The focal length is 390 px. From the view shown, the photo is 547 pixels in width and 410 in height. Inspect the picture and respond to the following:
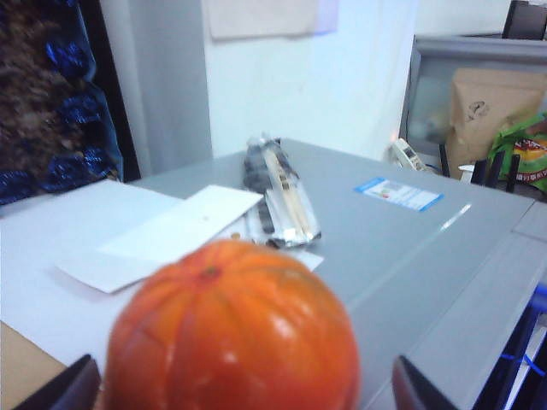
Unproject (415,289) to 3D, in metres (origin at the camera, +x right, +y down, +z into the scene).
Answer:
(0.075, 0.046, 0.218)

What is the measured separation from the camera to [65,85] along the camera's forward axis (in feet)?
1.54

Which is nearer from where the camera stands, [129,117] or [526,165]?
[129,117]

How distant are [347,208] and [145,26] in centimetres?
46.8

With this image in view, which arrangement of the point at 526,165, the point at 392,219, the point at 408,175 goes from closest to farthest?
the point at 392,219 → the point at 408,175 → the point at 526,165

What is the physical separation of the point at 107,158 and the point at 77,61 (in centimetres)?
12.2

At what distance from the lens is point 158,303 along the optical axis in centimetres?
9.8

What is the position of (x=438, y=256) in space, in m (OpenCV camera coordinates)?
(0.101, 0.032, 0.250)

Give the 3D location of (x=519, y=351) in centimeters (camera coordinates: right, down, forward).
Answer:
(19.9, 12.2, 32.5)

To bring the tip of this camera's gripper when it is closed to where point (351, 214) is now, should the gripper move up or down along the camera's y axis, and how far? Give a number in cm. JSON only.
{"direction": "up", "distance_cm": 3.1}

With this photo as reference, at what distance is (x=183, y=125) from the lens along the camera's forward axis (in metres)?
0.60

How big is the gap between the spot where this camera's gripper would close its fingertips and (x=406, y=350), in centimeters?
10.9

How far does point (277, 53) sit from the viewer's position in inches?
23.91

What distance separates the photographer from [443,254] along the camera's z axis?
25.2 cm

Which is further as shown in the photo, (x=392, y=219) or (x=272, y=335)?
(x=392, y=219)

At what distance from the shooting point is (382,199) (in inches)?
12.93

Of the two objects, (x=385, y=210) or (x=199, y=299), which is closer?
(x=199, y=299)

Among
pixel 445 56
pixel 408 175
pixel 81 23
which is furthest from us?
pixel 445 56

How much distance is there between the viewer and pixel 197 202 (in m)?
0.30

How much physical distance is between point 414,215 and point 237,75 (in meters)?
0.37

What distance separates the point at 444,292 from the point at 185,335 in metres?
0.17

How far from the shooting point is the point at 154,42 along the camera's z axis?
1.927ft

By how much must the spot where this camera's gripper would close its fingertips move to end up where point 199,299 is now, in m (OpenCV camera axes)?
(-0.011, -0.015, 0.001)

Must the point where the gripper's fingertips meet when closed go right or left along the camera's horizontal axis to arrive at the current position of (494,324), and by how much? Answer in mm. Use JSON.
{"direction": "right", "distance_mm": 116}

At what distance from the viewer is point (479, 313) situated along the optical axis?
202 millimetres

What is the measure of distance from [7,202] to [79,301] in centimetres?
30.9

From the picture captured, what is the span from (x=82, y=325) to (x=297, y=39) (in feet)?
1.85
